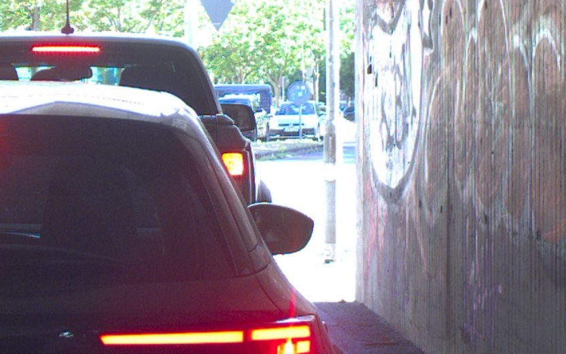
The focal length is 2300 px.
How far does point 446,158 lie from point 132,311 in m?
8.47

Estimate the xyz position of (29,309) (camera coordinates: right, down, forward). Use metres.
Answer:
(-0.49, 0.25, 4.43)

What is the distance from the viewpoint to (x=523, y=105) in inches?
411

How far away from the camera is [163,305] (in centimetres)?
444

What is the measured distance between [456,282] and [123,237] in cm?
778

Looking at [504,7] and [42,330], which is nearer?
[42,330]

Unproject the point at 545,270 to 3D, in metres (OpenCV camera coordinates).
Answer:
(1.12, 0.39, 9.92)

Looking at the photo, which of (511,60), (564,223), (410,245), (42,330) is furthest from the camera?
(410,245)

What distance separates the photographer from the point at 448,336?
12.6m

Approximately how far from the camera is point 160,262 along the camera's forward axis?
176 inches

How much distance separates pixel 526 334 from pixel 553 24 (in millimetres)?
1486

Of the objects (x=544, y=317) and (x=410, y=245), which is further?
(x=410, y=245)

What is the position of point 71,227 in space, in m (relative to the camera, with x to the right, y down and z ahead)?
(-0.42, 0.10, 4.57)

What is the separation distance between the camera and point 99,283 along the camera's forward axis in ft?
14.4

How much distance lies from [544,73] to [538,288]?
0.92 metres

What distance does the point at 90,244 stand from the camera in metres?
4.54

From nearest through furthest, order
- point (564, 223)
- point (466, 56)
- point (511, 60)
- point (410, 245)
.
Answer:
1. point (564, 223)
2. point (511, 60)
3. point (466, 56)
4. point (410, 245)

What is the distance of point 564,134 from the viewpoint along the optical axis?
9.48 metres

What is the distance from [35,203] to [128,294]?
0.28 metres

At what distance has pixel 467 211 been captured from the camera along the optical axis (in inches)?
474

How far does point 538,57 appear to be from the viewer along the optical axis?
1003cm

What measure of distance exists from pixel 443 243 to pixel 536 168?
274 centimetres

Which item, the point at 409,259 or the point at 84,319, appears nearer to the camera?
the point at 84,319
